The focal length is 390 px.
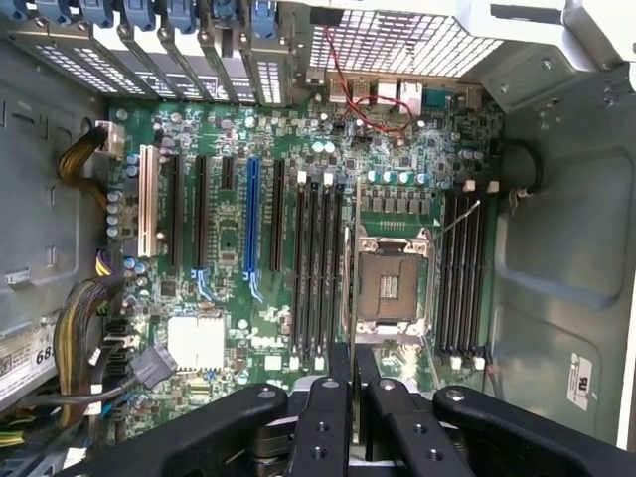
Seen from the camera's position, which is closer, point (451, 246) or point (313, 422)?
point (313, 422)

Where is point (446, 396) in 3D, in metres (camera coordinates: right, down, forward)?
(0.034, 0.040, 0.103)

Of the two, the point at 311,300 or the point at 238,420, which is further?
the point at 311,300

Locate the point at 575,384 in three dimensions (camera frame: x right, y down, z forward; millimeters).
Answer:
(159, 87, 237)

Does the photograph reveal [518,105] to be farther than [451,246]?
No

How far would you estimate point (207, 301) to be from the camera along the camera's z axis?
32.0 cm

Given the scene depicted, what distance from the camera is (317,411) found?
93 mm

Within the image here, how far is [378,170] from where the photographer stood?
324 mm

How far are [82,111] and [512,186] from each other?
1.095ft

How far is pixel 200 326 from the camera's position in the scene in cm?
31.8

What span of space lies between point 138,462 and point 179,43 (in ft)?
0.68

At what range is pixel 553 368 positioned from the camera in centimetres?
26.0

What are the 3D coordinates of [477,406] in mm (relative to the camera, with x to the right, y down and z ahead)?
(40, 40, 96)

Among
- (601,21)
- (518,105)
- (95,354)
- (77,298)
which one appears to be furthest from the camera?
(95,354)

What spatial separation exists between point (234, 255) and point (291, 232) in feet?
0.17

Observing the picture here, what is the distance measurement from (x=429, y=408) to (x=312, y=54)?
0.745 ft

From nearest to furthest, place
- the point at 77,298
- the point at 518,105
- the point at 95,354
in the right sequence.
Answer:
the point at 77,298 < the point at 518,105 < the point at 95,354

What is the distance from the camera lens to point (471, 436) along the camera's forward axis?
0.318 ft

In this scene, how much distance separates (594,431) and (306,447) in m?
0.23

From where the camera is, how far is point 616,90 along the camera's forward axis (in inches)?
8.16

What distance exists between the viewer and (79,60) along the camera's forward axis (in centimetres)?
22.9

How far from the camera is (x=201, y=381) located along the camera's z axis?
12.75 inches

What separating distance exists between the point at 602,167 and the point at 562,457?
0.20 meters
